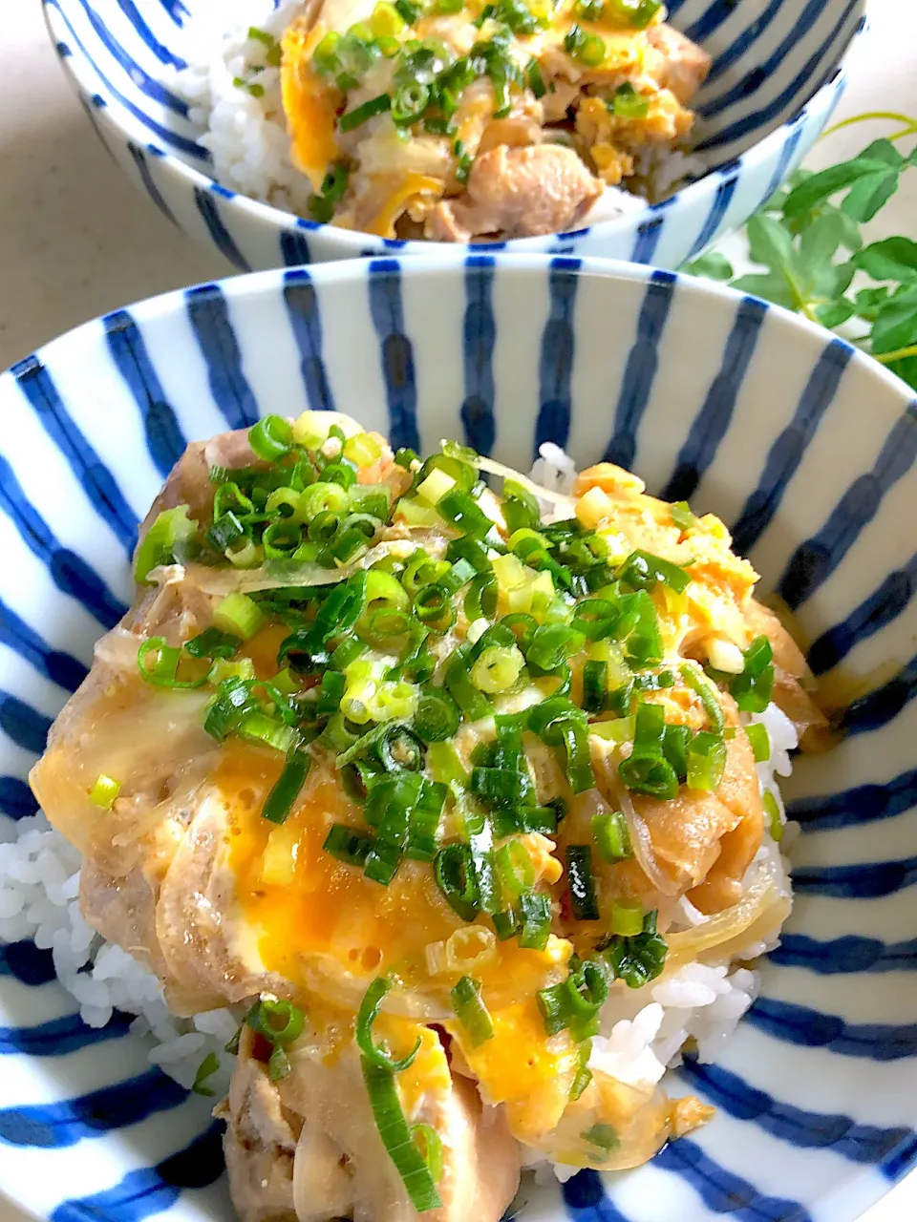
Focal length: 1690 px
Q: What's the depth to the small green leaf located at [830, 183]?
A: 41.5 cm
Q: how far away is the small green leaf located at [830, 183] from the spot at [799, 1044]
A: 22.6 cm
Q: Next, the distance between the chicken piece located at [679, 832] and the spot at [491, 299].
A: 12.2 cm
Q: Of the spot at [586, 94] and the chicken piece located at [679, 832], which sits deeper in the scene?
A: the spot at [586, 94]
